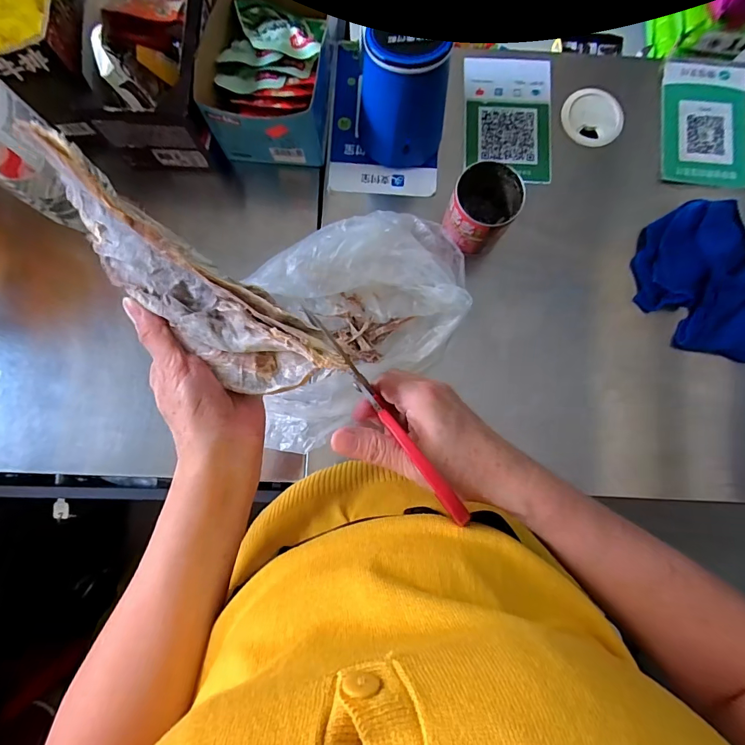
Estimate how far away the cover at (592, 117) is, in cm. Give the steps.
Opposite edges: (560, 117), (624, 117)
Actual size ≈ 7.4 cm
Size in pixels = 624 - 560 = 64 px
Focal length ≈ 410 px
Distance from the camera = focal length × actual size / size in pixels = 410 × 7.4 / 64 = 47.4 cm
